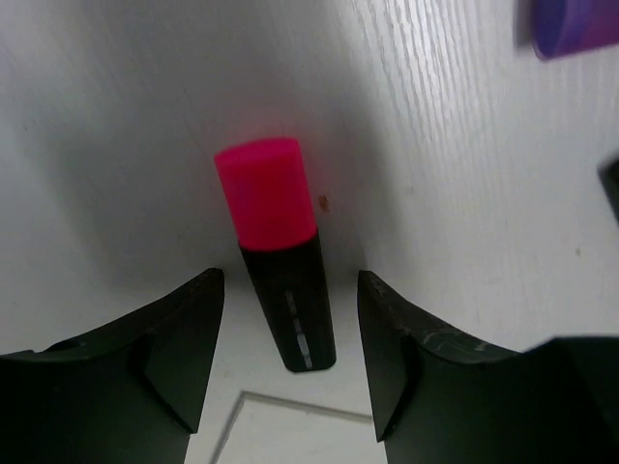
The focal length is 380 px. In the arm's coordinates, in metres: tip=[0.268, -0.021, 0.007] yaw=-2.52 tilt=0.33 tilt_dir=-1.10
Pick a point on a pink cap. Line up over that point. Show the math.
Pink cap: at (261, 171)
Going straight down, the gripper lands at: (288, 278)
Gap right in the picture ≈ -0.007 m
Gap up in the picture ≈ 0.050 m
Picture right, in the arm's axes = (cos(yaw), sin(yaw)) = (cos(-2.52), sin(-2.52)) = (-0.813, -0.582)
Picture up, in the arm's axes = (-sin(yaw), cos(yaw)) = (0.582, -0.813)
Move = gap right * picture right + gap up * picture up = -0.007 * (-0.813, -0.582) + 0.050 * (0.582, -0.813) = (0.035, -0.037) m
New position = tip + move = (0.268, -0.021) + (0.035, -0.037) = (0.303, -0.058) m
Distance to move = sqrt(0.035^2 + (-0.037)^2) = 0.051 m
Already lined up (within 0.02 m)? 0.051 >= 0.02, so no
